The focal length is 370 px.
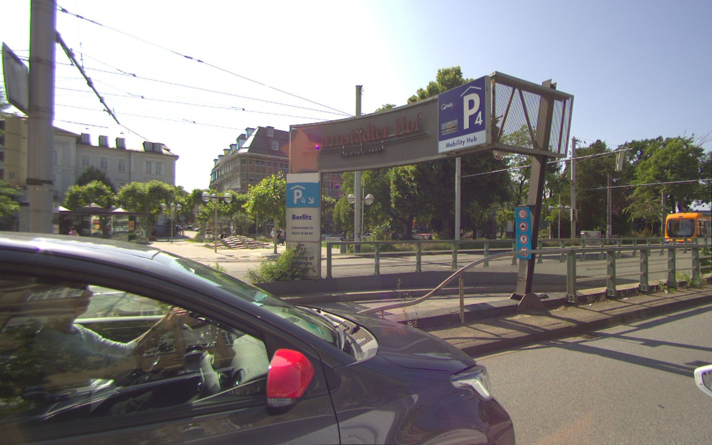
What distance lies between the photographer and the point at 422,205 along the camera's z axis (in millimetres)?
36406

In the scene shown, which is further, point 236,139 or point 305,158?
point 236,139

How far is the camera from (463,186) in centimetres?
3093

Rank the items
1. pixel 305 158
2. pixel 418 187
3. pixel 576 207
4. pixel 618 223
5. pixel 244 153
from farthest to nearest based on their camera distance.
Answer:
pixel 244 153 → pixel 618 223 → pixel 576 207 → pixel 418 187 → pixel 305 158

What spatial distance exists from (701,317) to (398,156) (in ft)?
20.4

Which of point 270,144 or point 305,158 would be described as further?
point 270,144

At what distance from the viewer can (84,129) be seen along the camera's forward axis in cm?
5830

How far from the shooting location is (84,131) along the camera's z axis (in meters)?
58.4

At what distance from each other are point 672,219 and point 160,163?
71867mm

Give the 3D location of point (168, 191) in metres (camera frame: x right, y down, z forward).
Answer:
(-23.83, -4.10, 45.64)

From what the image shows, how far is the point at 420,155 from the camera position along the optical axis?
7.39m

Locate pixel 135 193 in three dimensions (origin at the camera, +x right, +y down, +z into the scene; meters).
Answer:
(-26.44, -3.67, 43.15)

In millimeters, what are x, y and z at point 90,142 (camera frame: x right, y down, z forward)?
(-42913, -12664, 58477)

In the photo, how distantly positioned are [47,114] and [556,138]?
937 cm

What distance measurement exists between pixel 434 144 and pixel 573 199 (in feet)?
143

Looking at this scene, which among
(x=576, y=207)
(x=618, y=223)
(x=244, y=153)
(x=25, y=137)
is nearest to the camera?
(x=25, y=137)

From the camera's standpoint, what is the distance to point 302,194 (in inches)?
353

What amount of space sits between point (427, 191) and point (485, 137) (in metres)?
24.0

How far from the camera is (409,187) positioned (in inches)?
1193

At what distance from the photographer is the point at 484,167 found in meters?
28.6

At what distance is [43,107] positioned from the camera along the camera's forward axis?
20.8ft

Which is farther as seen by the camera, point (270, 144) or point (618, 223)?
point (270, 144)

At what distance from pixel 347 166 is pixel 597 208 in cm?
4617
